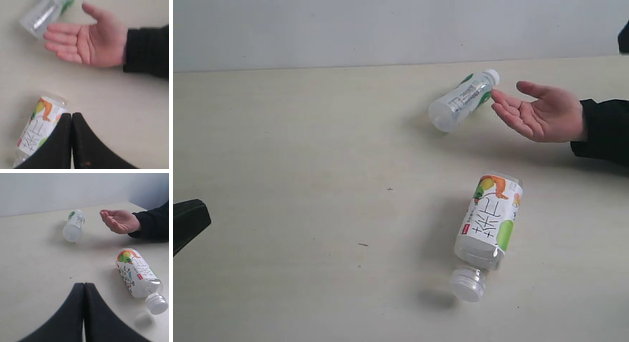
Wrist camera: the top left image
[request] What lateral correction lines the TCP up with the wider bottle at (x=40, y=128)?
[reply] left by 0.056 metres
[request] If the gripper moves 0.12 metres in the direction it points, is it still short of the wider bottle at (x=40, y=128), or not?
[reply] yes
